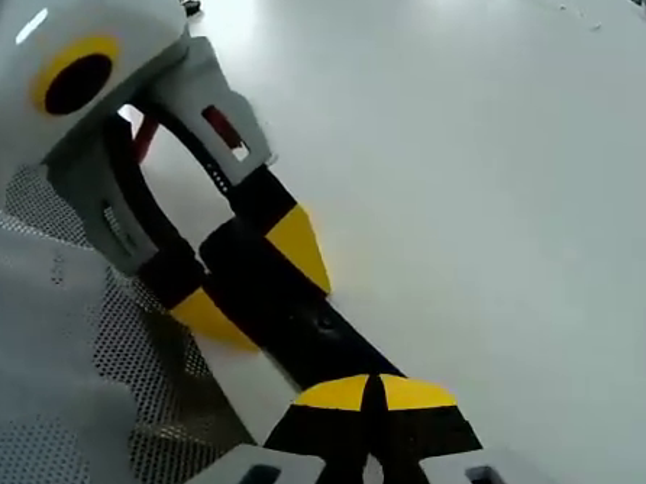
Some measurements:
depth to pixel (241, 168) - 12.0 cm
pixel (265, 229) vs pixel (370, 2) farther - Pixel (370, 2)
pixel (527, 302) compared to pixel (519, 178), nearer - Pixel (527, 302)
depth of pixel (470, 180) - 16.8 cm
